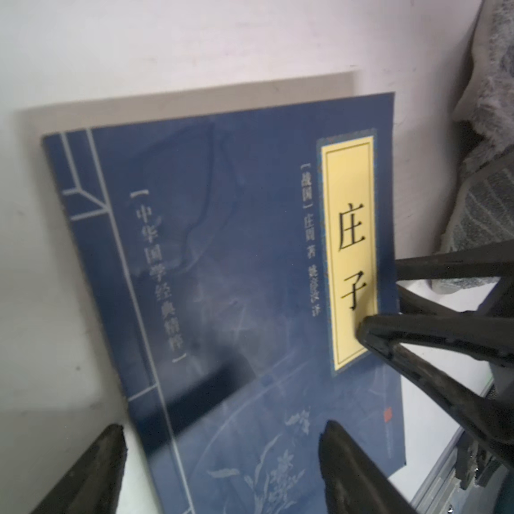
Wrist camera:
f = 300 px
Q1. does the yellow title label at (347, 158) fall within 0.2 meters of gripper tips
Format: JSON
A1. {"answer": true}

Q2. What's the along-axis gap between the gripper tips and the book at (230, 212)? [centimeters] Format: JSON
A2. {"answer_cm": 3.3}

